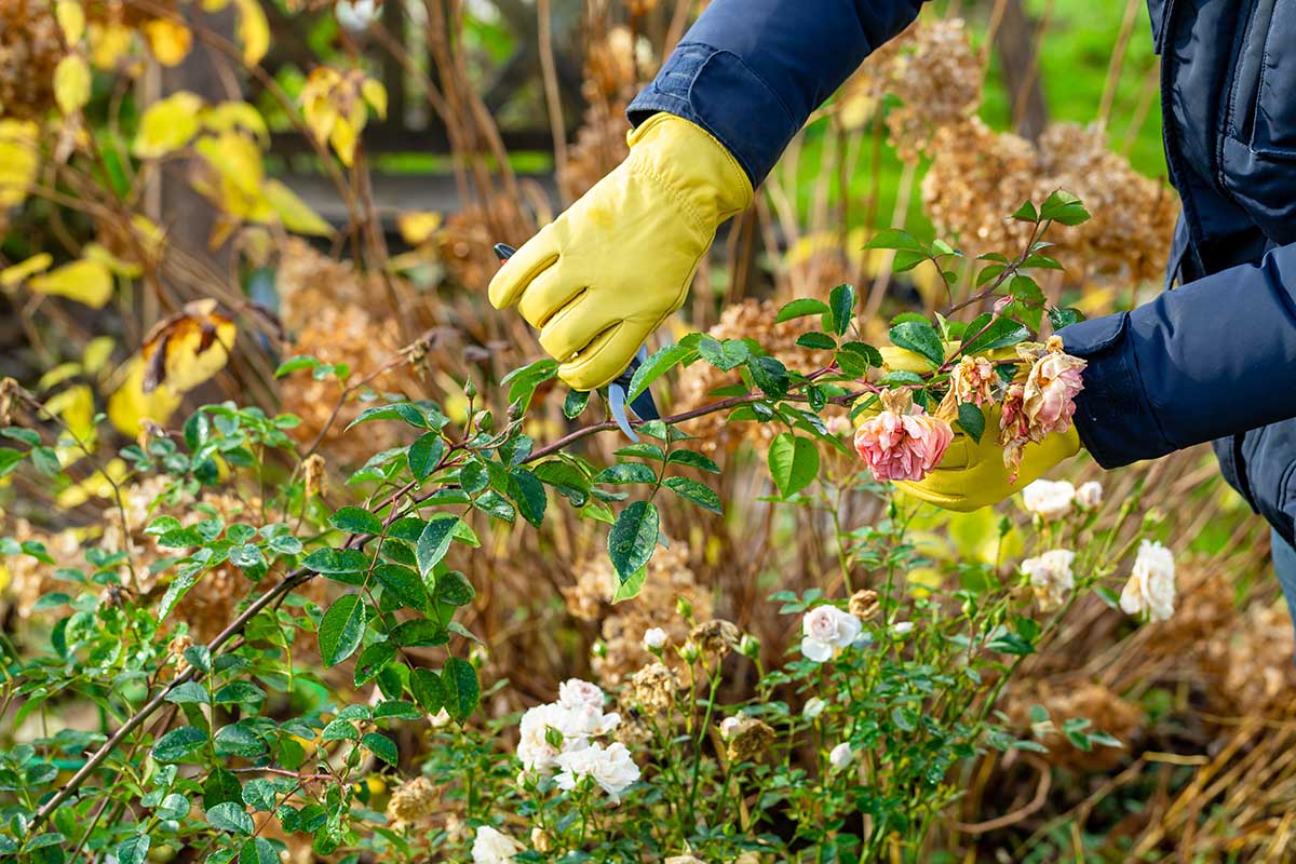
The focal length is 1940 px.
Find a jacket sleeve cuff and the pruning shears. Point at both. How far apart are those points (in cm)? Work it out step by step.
Jacket sleeve cuff: at (718, 110), depth ≈ 125.7 cm
Pruning shears: at (617, 383), depth ≈ 127.3 cm
Difference in the image plane ≈ 18.9 cm
Depth difference = 127.3 − 125.7 = 1.6 cm
Straight-line distance = √(difference in the image plane² + depth difference²) = √(18.9² + 1.6²) = 19.0 cm
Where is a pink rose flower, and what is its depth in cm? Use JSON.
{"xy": [902, 440], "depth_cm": 109.0}
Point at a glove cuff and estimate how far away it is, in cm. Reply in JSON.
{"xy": [691, 167], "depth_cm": 126.1}
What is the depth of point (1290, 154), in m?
1.196
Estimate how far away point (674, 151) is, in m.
1.264
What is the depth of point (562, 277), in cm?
125.4
